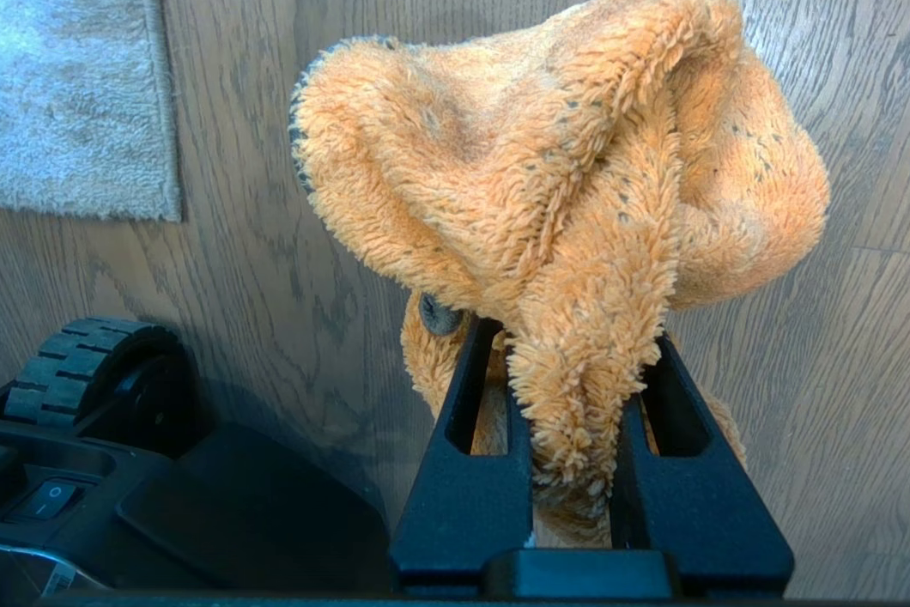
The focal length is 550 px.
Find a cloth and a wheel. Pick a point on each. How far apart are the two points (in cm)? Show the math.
Cloth: pixel (68, 119), depth ≈ 40.3 cm
Wheel: pixel (90, 354), depth ≈ 40.2 cm
Gap across the image ≈ 17.4 cm
Depth gap = 40.3 − 40.2 = 0.1 cm
Distance = √(gap across the image² + depth gap²) = √(17.4² + 0.1²) = 17.4 cm
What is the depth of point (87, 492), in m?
0.318
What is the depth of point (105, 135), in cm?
40.9
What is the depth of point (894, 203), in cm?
41.6
